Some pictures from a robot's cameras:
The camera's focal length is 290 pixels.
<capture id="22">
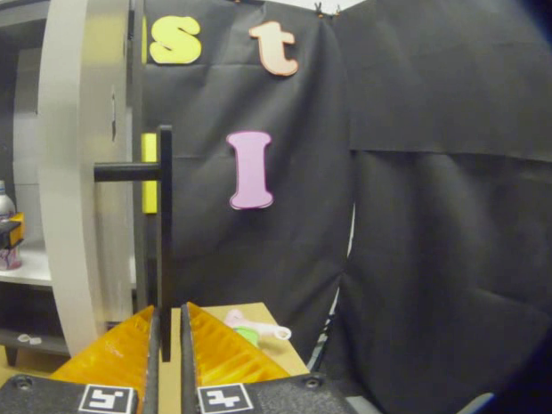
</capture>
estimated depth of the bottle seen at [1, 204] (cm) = 28.3
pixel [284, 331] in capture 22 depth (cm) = 58.2
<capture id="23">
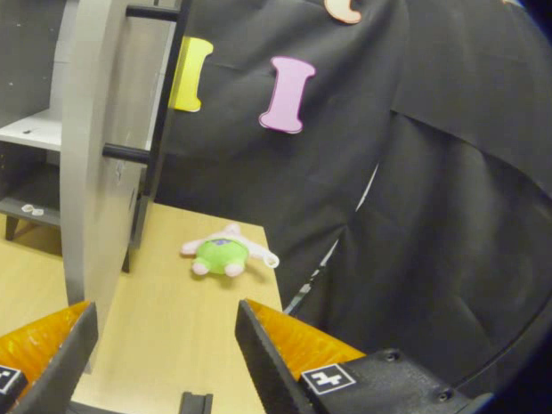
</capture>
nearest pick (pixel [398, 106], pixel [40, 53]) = pixel [40, 53]
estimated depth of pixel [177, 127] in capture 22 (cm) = 74.3
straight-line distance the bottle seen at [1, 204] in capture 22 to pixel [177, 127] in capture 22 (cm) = 54.5
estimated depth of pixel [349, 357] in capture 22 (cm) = 95.3
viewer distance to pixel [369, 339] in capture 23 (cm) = 82.9
